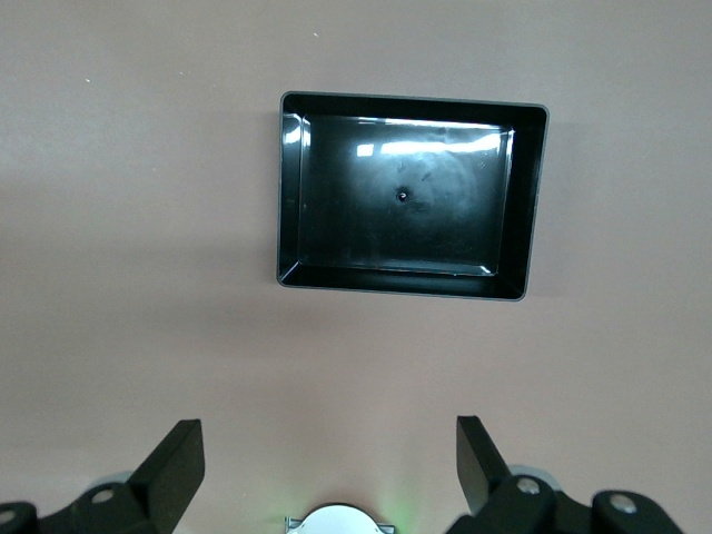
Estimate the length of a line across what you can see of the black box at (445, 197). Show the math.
Physical size ≈ 33.8 cm
Edge pixels: (280, 187), (536, 203)
Size in the image = √((536 - 280)² + (203 - 187)²) = 256 px
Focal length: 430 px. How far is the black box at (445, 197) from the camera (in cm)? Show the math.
Distance from the camera = focal length · physical size / size in the image = 430 · 33.8 / 256 = 56.8 cm
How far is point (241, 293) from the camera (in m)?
0.664
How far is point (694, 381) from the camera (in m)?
0.659
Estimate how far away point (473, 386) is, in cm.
67.7
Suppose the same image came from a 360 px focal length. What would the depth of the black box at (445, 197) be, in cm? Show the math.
Distance from the camera = focal length · physical size / size in the image = 360 · 33.8 / 256 = 47.5 cm
